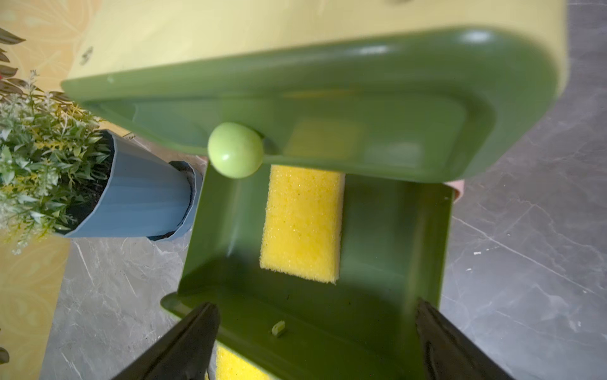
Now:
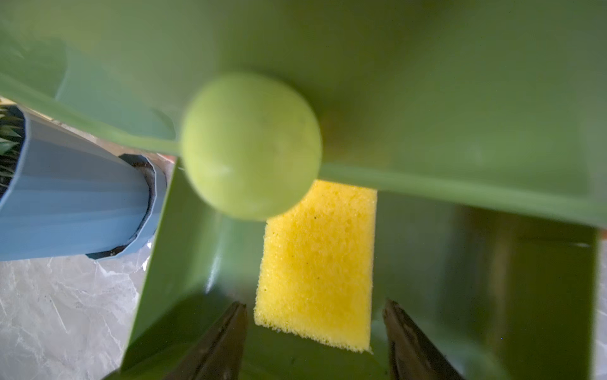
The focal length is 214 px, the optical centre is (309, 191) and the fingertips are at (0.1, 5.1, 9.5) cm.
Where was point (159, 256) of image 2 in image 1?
[202, 221]
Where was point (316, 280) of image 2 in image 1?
[298, 236]
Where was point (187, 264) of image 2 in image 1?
[216, 231]
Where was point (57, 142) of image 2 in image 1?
[133, 153]
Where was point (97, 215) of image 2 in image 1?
[157, 205]
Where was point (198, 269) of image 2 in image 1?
[223, 236]
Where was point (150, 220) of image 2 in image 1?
[192, 210]
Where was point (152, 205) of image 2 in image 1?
[193, 199]
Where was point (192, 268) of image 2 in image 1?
[219, 234]
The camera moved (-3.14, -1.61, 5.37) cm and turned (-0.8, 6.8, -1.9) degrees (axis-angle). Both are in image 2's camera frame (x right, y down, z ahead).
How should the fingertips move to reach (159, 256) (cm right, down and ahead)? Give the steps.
Same point in image 1: (202, 221)
Lens distortion: small
Without the rotation = (202, 221) rotated by (0.8, -6.8, 1.9) degrees = (167, 216)
Shift in y = 216 − 256 = -40 px
Pixels from centre = 216 − 191 = 25 px
Depth = (focal length × move down − pixels from centre × move ahead) ÷ shift = (214 × (-1.61) − 25 × 5.37) ÷ (-40) = (-344.54 − 134.25) ÷ (-40) = -478.79 ÷ (-40) = 12.0 cm
Right of the camera ≈ -8.5 cm
Down from the camera ≈ 3.4 cm
From the fingertips = (right, down, depth) − fingertips = (-8.5, 3.4, 12.0) − (0.1, 5.1, 9.5) = (-8.6, -1.7, 2.5) cm
Between the fingers? no
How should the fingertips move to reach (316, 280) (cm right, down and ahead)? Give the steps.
Same point in image 1: (298, 236)
Lens distortion: small
Without the rotation = (298, 236) rotated by (0.8, -6.8, 1.9) degrees = (271, 233)
Shift in y = 233 − 280 = -47 px
Pixels from centre = 233 − 191 = 42 px
Depth = (focal length × move down − pixels from centre × move ahead) ÷ shift = (214 × (-1.61) − 42 × 5.37) ÷ (-47) = (-344.54 − 225.54) ÷ (-47) = -570.08 ÷ (-47) = 12.1 cm
Right of the camera ≈ 0.3 cm
Down from the camera ≈ 4.7 cm
From the fingertips = (right, down, depth) − fingertips = (0.3, 4.7, 12.1) − (0.1, 5.1, 9.5) = (0.2, -0.4, 2.6) cm
Between the fingers? no
